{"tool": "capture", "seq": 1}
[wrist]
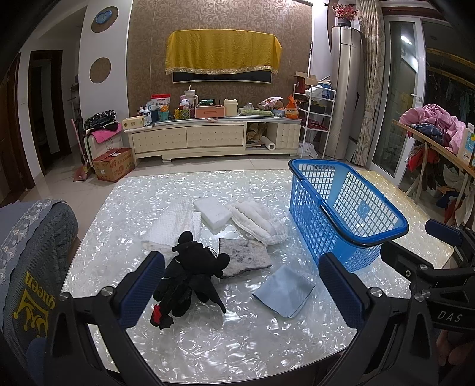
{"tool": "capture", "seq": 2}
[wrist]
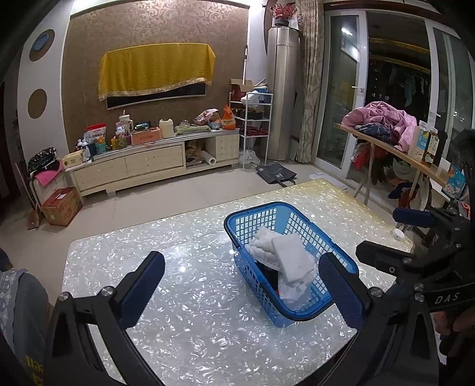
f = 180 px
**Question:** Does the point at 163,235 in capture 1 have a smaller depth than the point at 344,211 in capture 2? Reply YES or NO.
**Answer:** YES

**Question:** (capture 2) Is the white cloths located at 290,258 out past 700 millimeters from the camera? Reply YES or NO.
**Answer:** NO

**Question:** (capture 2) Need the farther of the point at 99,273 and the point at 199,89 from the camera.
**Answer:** the point at 199,89

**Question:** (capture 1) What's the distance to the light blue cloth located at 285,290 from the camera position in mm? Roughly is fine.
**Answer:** 271 millimeters

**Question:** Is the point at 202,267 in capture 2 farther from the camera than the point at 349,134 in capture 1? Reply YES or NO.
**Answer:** NO

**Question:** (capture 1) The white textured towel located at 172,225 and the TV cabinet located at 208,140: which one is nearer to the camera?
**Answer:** the white textured towel

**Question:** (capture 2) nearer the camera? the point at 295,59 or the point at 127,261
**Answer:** the point at 127,261

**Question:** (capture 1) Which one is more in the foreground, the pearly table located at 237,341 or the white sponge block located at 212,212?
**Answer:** the pearly table

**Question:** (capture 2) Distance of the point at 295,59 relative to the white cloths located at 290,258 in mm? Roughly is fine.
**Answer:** 2131 millimeters

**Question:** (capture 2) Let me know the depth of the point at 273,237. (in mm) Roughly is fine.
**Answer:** 375 millimeters

